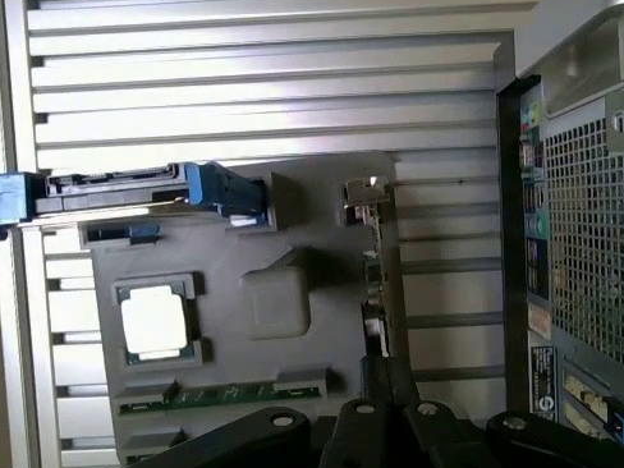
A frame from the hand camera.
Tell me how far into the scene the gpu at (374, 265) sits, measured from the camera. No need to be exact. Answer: 0.29 m
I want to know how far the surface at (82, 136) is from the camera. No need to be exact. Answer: 0.37 m
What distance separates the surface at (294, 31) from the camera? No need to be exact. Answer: 0.36 m
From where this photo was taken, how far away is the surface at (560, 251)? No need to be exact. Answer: 0.28 m
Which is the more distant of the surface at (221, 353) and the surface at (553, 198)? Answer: The surface at (221, 353)
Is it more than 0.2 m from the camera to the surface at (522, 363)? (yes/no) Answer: Yes
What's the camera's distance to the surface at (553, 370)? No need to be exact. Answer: 0.33 m
